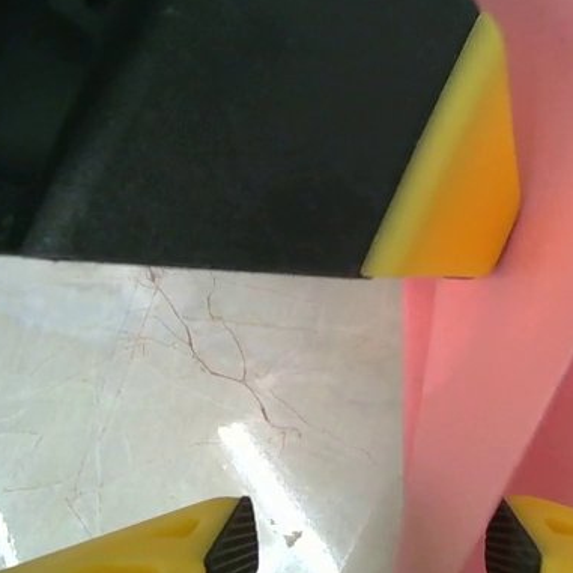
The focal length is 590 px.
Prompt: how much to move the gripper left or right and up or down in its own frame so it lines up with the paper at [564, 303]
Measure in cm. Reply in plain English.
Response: The alignment correction needed for the paper at [564, 303] in the gripper frame is 3.3 centimetres right and 2.9 centimetres up.

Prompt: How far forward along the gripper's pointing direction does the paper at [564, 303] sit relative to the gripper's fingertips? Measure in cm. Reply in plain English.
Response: To be level with the paper at [564, 303], the gripper must still advance 2.2 centimetres.

